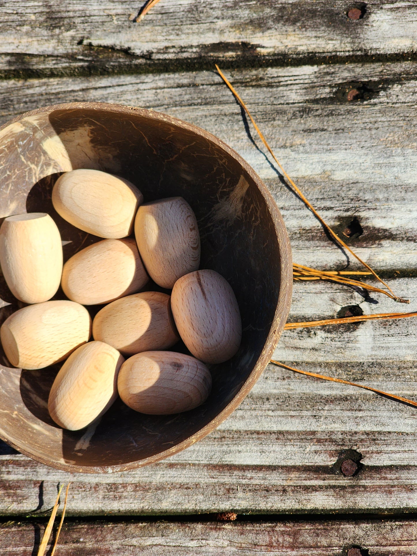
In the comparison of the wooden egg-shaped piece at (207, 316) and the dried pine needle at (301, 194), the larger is the dried pine needle.
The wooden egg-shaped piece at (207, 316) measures 1.0 inches across.
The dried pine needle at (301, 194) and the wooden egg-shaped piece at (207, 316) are 3.0 inches apart.
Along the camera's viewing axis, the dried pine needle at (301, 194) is 8.8 inches out.
